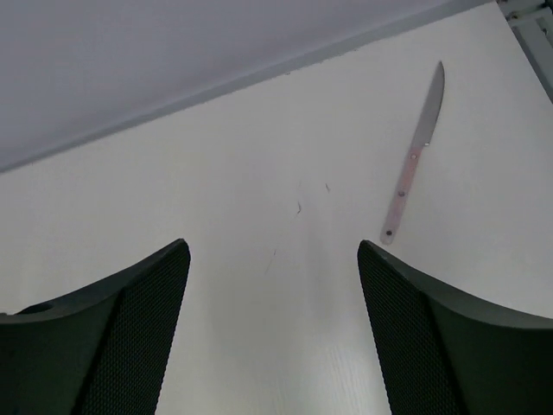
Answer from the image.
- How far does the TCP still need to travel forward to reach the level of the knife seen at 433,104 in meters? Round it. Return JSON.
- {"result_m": 0.26}
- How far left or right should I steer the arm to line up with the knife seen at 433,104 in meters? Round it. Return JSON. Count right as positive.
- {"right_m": 0.18}
